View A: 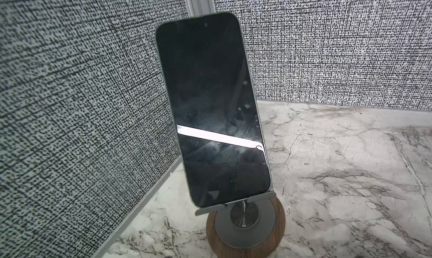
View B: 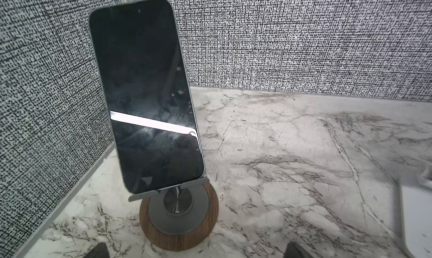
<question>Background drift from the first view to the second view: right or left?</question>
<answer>Left.</answer>
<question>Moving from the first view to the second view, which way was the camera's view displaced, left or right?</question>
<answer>Right.</answer>
